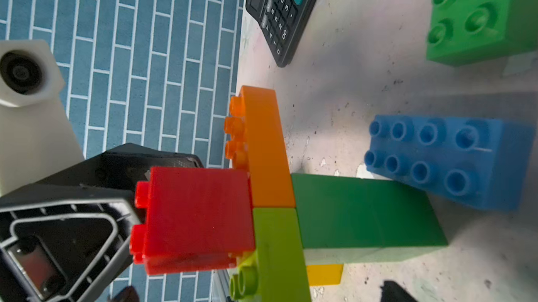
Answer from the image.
Give an estimate of the distance between the orange brick at (255, 148) and the blue brick at (464, 159). Tell me briefly. Answer: About 84 mm, straight-line.
To pick up the orange brick at (255, 148), how wide is it across? Tell me briefly. Answer: Something like 31 mm.
Tell me how far into the scene the orange brick at (255, 148) sits, measured from the camera. Tell me briefly. Answer: The orange brick at (255, 148) sits about 121 mm away.
